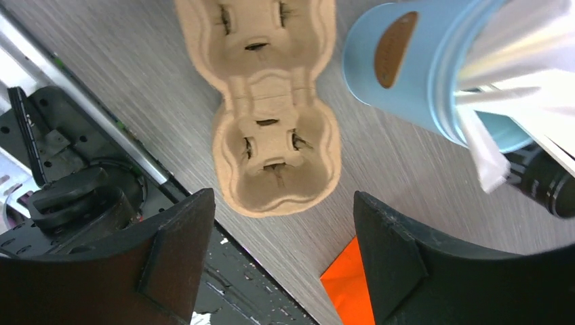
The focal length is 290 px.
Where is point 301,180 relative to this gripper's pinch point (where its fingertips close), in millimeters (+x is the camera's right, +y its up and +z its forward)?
(16, 3, 129)

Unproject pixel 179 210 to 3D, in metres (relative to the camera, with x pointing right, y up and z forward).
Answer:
(-0.042, -0.018, 0.114)

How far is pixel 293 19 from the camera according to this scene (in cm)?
22.7

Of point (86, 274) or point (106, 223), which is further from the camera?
point (106, 223)

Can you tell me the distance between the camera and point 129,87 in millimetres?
267

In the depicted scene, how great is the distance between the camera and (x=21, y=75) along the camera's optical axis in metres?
0.24

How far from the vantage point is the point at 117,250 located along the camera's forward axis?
2.89 inches

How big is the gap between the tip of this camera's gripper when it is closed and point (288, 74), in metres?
0.11

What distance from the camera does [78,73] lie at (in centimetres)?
25.2

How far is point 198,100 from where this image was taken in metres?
0.29

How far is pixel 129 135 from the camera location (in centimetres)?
28.6

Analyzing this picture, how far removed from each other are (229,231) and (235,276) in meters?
0.07

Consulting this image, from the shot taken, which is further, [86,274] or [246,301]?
[246,301]

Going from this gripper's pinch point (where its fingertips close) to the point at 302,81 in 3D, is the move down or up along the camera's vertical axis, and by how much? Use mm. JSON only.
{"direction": "up", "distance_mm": 82}

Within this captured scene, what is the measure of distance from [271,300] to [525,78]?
1.278ft

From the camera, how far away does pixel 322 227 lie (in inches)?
15.31

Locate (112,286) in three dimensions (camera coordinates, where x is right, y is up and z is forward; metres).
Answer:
(-0.039, -0.027, 0.064)

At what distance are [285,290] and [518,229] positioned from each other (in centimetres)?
41.8

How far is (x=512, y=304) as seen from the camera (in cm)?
5.0

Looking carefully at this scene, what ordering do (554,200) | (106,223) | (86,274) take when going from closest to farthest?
(86,274)
(106,223)
(554,200)

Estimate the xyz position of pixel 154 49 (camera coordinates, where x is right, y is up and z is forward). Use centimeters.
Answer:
(-11.9, 10.3, 25.9)

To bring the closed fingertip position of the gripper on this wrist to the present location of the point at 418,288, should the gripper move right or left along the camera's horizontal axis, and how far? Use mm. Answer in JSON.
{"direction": "right", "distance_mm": 38}

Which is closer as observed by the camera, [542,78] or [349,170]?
[542,78]

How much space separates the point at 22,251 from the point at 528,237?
0.69m

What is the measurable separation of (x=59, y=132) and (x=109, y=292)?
26.1 cm

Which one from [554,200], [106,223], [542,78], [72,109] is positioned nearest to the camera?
[542,78]

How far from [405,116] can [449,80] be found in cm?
6.9
